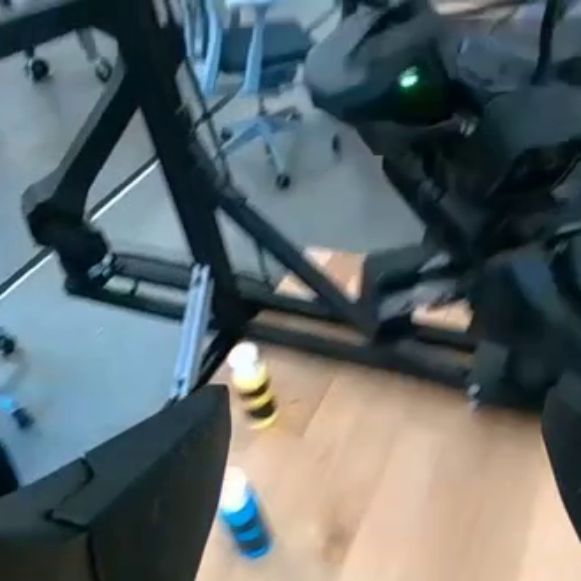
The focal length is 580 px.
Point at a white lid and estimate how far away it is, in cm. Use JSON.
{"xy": [239, 495], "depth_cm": 45.6}
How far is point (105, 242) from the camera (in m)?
0.79
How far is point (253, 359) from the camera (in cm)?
56.1
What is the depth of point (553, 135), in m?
0.26
